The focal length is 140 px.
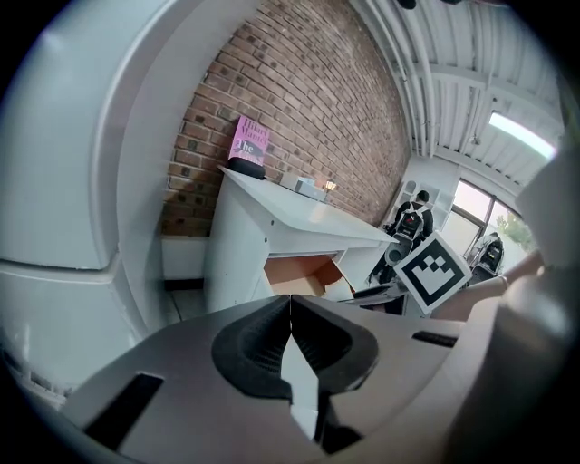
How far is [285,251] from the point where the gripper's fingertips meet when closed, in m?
0.15

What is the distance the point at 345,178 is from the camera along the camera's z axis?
1.20 metres

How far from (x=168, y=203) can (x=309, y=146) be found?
0.85 m

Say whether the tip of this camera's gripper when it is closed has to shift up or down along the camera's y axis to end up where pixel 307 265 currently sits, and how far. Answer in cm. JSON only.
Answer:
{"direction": "down", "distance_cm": 4.7}

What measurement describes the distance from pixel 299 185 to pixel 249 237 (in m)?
0.51

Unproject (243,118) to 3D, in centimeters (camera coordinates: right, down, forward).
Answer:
(-20.2, -49.5, 48.6)

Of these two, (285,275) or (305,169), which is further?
(305,169)

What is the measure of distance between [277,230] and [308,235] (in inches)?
3.11

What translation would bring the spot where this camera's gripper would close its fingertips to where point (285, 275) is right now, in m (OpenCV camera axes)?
(-0.018, 0.070, 0.263)

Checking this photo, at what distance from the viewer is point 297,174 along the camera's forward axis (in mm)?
858

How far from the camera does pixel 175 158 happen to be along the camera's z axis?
43.4cm

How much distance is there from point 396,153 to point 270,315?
268.6 centimetres

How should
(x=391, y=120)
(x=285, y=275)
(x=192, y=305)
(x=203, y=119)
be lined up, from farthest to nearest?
(x=391, y=120) → (x=192, y=305) → (x=203, y=119) → (x=285, y=275)

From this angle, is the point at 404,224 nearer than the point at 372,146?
No

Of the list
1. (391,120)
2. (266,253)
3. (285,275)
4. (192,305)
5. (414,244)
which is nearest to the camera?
(266,253)

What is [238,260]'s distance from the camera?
0.32 meters

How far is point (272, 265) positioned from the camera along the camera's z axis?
0.30 m

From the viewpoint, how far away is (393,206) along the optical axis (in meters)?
2.43

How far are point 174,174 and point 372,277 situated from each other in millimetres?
2556

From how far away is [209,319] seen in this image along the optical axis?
0.06 metres

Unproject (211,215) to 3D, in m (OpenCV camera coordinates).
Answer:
(-0.405, -0.082, 0.658)

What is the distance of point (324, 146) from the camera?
86.9 cm

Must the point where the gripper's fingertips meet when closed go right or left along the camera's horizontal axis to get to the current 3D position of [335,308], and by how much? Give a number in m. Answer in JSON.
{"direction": "right", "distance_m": 0.022}

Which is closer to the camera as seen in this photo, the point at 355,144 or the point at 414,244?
the point at 355,144

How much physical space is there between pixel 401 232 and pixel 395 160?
118.4 centimetres

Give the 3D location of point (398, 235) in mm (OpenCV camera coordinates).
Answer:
(1522, 59, 1629)

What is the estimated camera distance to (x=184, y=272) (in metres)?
0.67
